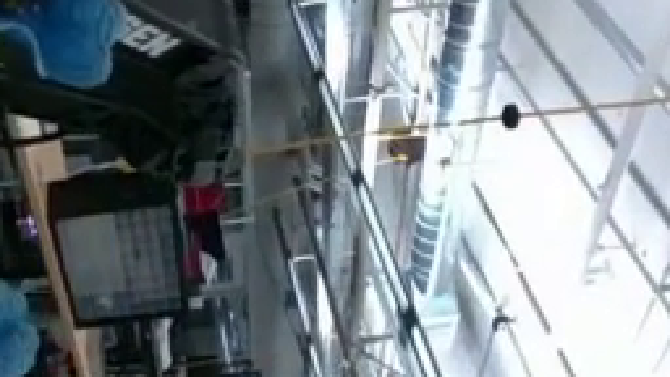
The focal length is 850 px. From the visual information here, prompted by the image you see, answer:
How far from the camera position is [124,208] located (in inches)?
97.27

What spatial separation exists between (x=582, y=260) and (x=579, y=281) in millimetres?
98

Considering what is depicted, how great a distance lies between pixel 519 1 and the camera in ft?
14.828

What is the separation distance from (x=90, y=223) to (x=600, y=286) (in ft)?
8.238

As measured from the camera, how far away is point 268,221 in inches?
211.57

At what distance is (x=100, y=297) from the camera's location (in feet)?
8.683

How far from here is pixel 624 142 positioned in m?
3.800

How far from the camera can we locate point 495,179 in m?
4.856

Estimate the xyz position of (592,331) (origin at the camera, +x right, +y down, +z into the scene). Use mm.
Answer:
(1172, 674, 4165)

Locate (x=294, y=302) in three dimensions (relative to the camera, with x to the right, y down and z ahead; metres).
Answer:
(-0.263, 0.709, 5.297)

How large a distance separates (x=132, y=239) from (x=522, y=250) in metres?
2.663

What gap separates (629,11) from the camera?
12.243 ft

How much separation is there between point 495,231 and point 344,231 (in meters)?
0.979

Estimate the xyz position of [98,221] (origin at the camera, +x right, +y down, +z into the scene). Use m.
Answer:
(-0.706, 0.094, 2.466)

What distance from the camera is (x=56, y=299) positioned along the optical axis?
265.1 cm

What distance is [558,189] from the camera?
4296 mm
